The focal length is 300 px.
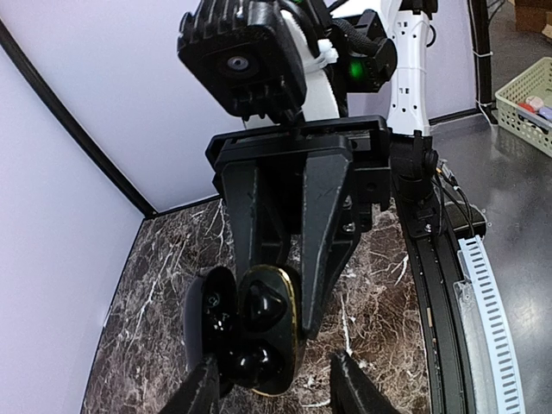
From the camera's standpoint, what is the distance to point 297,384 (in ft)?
1.257

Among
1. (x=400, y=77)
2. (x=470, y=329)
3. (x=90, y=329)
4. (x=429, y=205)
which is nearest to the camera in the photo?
(x=470, y=329)

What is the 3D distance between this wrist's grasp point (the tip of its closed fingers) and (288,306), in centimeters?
2.2

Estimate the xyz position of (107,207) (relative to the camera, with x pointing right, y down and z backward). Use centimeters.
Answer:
(-47.7, -0.2, -78.6)

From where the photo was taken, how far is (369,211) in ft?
0.526

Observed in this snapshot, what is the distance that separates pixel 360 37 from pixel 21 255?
0.741m

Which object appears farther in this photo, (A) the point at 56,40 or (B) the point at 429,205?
(A) the point at 56,40

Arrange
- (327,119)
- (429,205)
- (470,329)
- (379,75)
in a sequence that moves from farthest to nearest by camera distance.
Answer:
(429,205), (470,329), (379,75), (327,119)

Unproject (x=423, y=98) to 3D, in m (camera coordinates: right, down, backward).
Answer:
(0.232, -0.164, -0.382)

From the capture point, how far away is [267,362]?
0.320ft

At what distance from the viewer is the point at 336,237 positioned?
152mm

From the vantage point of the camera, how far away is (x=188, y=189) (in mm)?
864

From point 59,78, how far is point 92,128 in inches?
7.06

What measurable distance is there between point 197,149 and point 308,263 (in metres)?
0.693

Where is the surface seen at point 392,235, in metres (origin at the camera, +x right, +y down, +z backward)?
(0.215, 0.047, -0.482)

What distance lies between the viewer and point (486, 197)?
0.431m

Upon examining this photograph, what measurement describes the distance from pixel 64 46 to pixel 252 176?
748mm

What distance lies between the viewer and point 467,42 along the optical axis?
1.531 ft

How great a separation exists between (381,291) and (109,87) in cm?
74.8

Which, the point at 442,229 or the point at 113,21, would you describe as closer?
the point at 442,229

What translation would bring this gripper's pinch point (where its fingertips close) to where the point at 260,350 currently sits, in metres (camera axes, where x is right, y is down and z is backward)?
(-0.006, -0.002, -0.007)

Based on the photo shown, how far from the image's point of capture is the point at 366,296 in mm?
432

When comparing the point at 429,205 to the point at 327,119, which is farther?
the point at 429,205

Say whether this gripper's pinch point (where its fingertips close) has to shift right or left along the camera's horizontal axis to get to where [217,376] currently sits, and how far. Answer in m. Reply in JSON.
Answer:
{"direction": "left", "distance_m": 0.020}

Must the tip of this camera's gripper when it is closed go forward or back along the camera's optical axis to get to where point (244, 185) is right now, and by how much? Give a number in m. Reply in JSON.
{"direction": "forward", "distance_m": 0.046}

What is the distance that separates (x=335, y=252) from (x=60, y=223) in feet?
2.421

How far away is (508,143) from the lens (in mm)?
472
